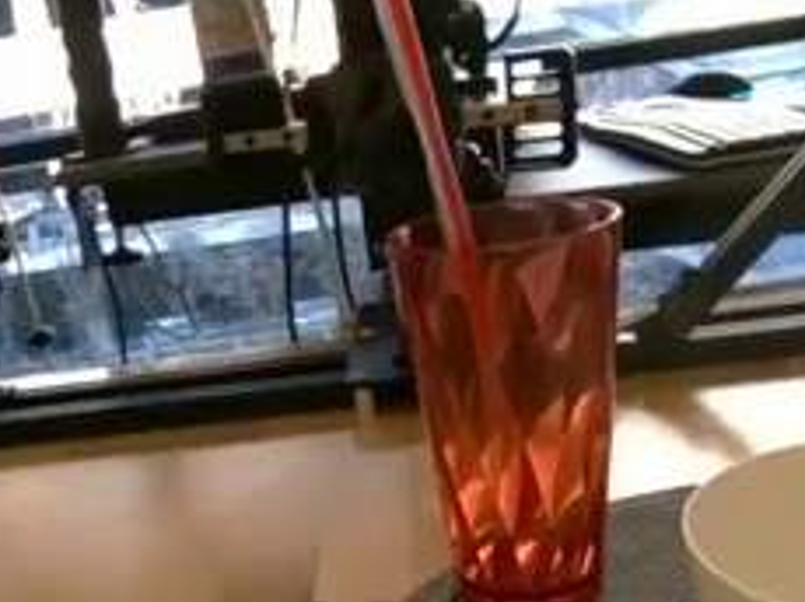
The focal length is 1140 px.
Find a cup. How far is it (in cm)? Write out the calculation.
Position in the image: (505, 302)
Edge pixels: (421, 406), (610, 406)
Apparent span = 610 - 421 = 189 px
Real span ≈ 7.5 cm
Distance = focal length * real span / apparent span = 1140 * 7.5 / 189 = 45.2 cm
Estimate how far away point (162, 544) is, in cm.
62.9
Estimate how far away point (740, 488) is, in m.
0.43
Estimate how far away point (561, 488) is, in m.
0.46
